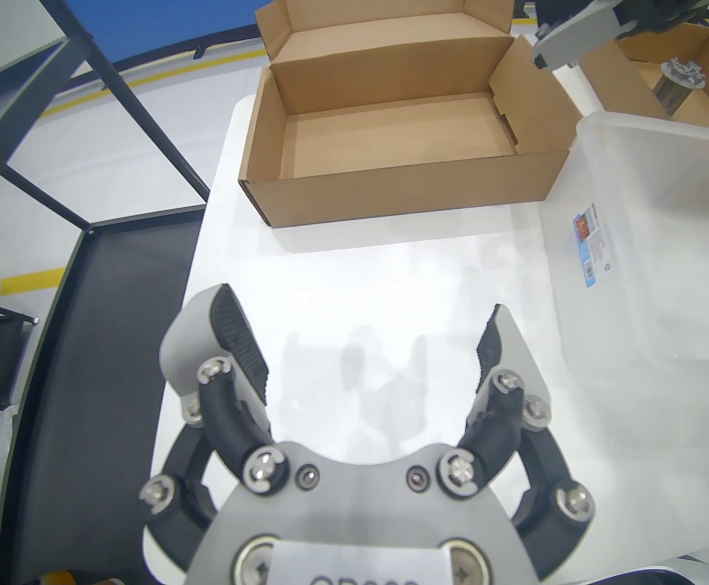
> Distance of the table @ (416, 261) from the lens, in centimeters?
about 25.9cm
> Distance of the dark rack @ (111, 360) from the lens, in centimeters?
about 43.1cm
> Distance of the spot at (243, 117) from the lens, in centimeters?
about 37.9cm
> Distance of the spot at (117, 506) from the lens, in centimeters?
about 33.5cm
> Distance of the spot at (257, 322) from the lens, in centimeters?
about 25.0cm
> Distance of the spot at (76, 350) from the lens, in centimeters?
about 44.8cm
